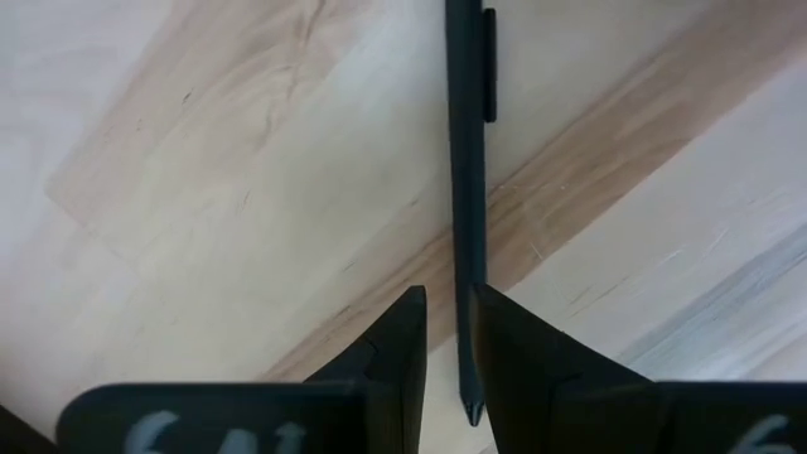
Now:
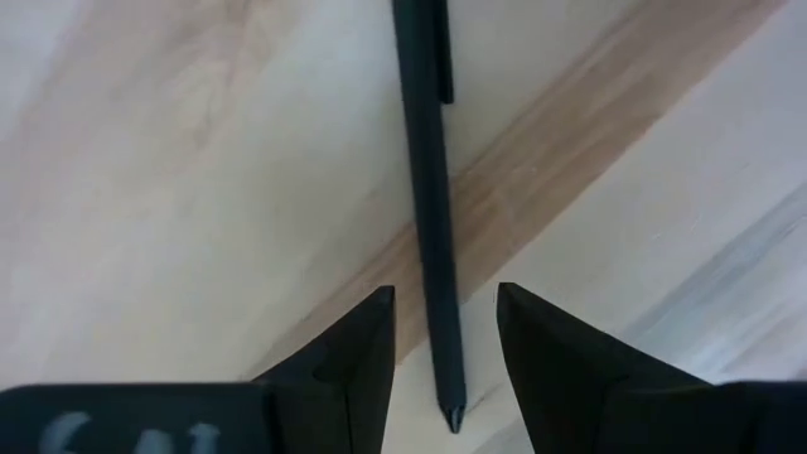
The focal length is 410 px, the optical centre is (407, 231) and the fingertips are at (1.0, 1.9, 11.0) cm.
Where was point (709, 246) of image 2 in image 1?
[723, 267]
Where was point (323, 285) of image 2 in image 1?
[361, 282]
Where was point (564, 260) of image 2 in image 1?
[584, 272]
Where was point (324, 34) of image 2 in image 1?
[381, 52]
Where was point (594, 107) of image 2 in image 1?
[624, 132]
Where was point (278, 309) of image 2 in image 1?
[318, 302]
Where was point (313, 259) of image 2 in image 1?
[354, 257]
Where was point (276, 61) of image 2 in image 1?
[336, 74]
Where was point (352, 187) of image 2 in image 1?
[395, 193]
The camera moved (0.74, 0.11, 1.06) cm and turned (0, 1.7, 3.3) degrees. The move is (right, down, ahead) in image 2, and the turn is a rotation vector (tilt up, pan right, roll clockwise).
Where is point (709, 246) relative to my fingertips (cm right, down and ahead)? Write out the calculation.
Match in image 1: (723, 267)
Lens distortion: small
With the camera's turn undone = (723, 267) rotated by (0, -1.7, -3.3) degrees = (706, 249)
Parallax in x = 706 - 709 = -3 px, too small to triangulate
Estimated depth ≈ 12.0 cm
Right of the camera = (x - centre x) · depth / focal length = (709 - 407) · 12.0 / 410 = 8.8 cm
Down from the camera = (y - centre y) · depth / focal length = (246 - 231) · 12.0 / 410 = 0.4 cm
From the fingertips = (right, down, depth) - fingertips = (8.8, 0.4, 12.0) - (1.0, 1.9, 11.0) = (7.8, -1.5, 1.0) cm
Between the fingers? no
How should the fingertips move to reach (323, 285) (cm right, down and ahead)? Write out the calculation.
Match in image 1: (361, 282)
Lens distortion: small
With the camera's turn undone = (361, 282) rotated by (0, -1.7, -3.3) degrees = (352, 285)
Parallax in x = 352 - 323 = 29 px
Pixels from centre = 352 - 407 = -55 px
Depth = (focal length · move right - pixels from centre · move ahead) / parallax = (410 · 0.74 - (-55) · 1.06) / 29 = (303.4 - (-58.3)) / 29 = 361.7 / 29 = 12.5 cm
Right of the camera = (x - centre x) · depth / focal length = (323 - 407) · 12.5 / 410 = -2.6 cm
Down from the camera = (y - centre y) · depth / focal length = (285 - 231) · 12.5 / 410 = 1.6 cm
From the fingertips = (right, down, depth) - fingertips = (-2.6, 1.6, 12.5) - (1.0, 1.9, 11.0) = (-3.6, -0.3, 1.5) cm
Between the fingers? maybe
